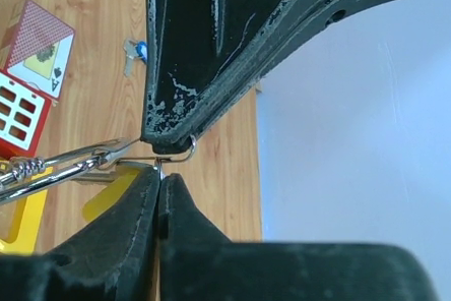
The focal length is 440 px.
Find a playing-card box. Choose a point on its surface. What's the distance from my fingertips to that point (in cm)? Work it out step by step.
Where the fingertips would meet: pixel (160, 179), depth ≈ 14.9 cm
Playing-card box: pixel (38, 38), depth ≈ 43.8 cm
Forward = object depth - fingertip depth = 43.8 - 14.9 = 28.9 cm
Right of the fingertips ≈ -13.5 cm
Down from the fingertips ≈ -10.7 cm
Total distance = √(forward² + right² + down²) = √(28.9² + (-13.5)² + (-10.7)²) = 33.6 cm
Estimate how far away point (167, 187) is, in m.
0.126
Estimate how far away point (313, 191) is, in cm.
73.5
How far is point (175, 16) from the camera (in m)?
0.151
